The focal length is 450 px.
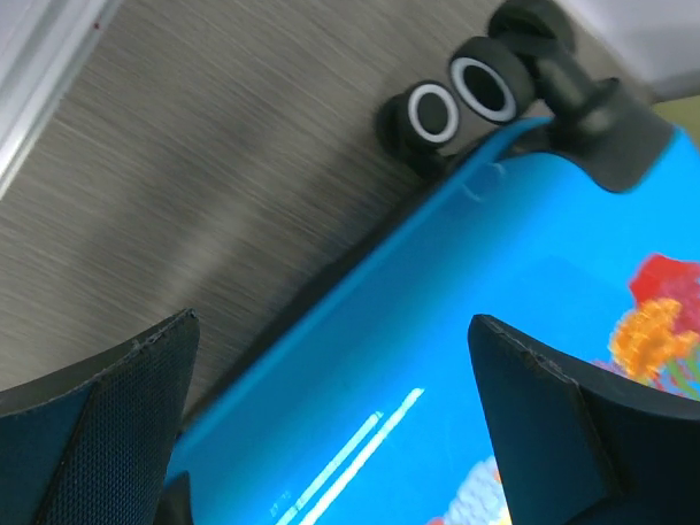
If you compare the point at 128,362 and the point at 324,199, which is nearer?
the point at 128,362

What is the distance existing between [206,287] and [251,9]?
223mm

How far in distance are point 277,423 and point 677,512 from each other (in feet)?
0.552

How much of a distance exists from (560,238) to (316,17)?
271 millimetres

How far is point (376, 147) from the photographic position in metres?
0.397

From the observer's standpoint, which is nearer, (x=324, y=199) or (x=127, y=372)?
(x=127, y=372)

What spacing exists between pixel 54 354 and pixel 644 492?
39.1cm

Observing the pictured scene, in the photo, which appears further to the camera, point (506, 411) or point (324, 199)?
point (324, 199)

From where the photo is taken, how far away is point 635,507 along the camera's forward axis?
0.070m

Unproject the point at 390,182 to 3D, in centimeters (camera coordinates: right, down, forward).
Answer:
(3.6, -7.2, 40.5)

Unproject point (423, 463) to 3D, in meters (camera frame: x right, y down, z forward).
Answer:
(0.034, 0.093, 0.207)

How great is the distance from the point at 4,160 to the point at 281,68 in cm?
21.4

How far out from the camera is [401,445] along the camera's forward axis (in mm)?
203

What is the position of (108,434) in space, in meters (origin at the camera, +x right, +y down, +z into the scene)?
(-0.048, 0.034, 0.088)

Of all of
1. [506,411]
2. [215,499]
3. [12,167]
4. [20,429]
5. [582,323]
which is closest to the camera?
[20,429]

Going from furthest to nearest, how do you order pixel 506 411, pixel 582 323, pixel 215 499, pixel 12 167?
pixel 12 167, pixel 582 323, pixel 215 499, pixel 506 411

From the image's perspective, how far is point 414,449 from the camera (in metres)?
0.205

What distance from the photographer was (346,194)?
0.395 metres

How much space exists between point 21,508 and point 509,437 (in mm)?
102

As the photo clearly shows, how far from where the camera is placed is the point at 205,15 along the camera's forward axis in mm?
339

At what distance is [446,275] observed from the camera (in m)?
0.213

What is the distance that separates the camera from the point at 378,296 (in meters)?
0.220

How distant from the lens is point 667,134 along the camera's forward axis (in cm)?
23.1
